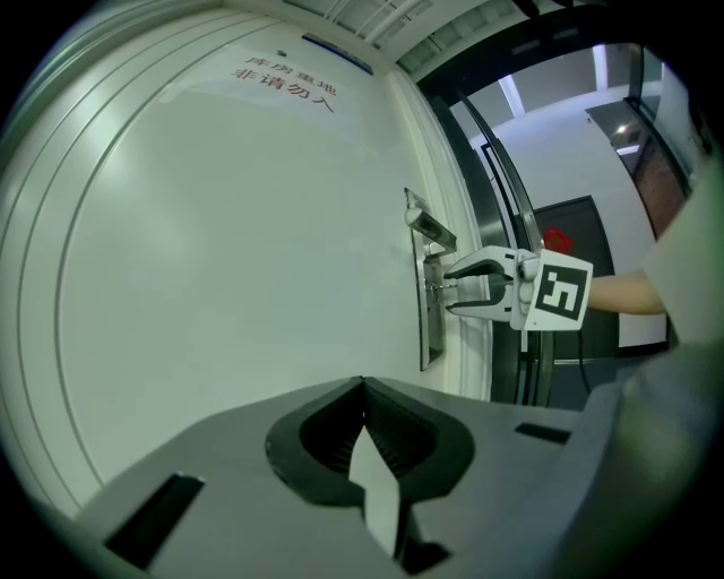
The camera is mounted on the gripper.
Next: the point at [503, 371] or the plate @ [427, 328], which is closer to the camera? The plate @ [427, 328].
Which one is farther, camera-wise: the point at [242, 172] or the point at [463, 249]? The point at [463, 249].
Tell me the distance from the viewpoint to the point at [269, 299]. 0.141 m.
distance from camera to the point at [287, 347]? 0.144 m.
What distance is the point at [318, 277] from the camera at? 0.173 m.
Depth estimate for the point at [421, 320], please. 0.269 m.
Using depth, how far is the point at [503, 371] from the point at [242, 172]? 0.761 m.
